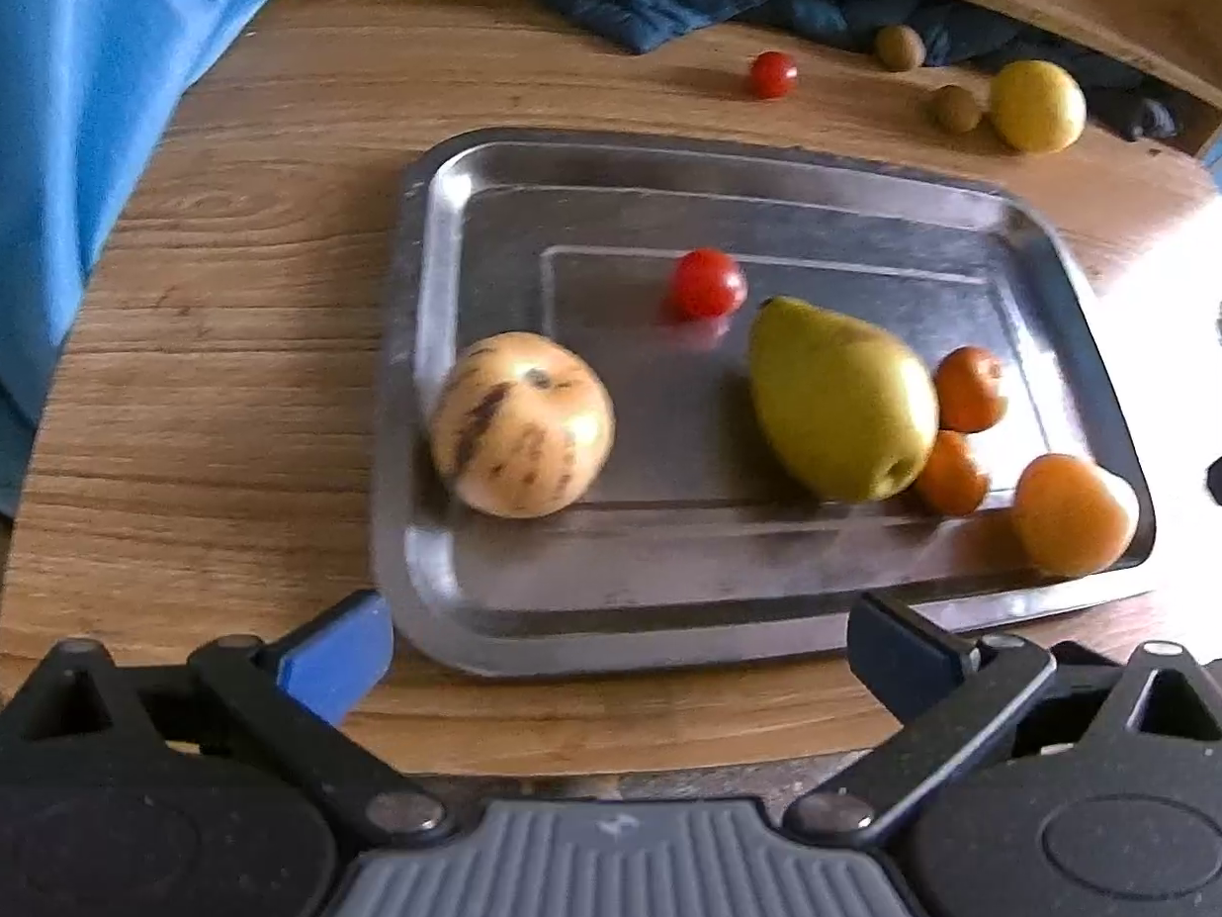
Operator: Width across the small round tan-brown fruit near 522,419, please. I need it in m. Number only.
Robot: 0.046
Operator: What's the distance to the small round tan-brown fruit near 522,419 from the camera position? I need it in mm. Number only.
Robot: 181
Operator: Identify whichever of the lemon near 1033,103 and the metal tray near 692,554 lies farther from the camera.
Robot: lemon
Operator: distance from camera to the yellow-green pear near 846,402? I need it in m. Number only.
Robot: 0.203
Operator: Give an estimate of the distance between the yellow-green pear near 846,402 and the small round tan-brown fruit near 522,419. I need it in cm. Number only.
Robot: 9.2
